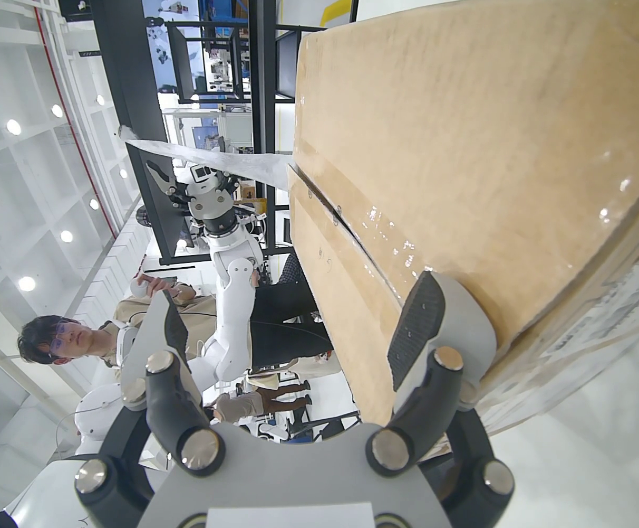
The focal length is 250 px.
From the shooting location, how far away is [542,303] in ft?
0.215

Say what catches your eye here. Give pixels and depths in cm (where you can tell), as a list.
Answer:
- tape [205,157]
- box [453,143]: 8.7 cm

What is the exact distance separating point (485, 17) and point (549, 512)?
1.200ft

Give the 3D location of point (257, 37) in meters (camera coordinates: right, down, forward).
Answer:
(-0.172, -0.623, 0.670)

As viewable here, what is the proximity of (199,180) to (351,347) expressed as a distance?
0.362 meters

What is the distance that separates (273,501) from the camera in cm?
4.8

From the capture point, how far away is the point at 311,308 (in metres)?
1.033

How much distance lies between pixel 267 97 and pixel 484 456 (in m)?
0.696

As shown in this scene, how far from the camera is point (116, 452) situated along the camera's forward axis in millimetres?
60

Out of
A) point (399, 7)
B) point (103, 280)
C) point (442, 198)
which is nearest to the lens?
point (442, 198)

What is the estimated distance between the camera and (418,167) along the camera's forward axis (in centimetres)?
10.6

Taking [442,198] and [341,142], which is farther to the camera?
[341,142]

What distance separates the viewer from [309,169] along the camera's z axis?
9.69 inches

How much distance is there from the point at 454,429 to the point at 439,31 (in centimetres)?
13.0

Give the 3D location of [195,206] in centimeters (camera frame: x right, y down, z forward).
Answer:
(-21.1, -9.1, 41.6)

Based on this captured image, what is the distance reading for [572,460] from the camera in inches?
7.52

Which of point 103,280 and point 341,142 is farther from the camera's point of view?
point 103,280

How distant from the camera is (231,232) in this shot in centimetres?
47.4
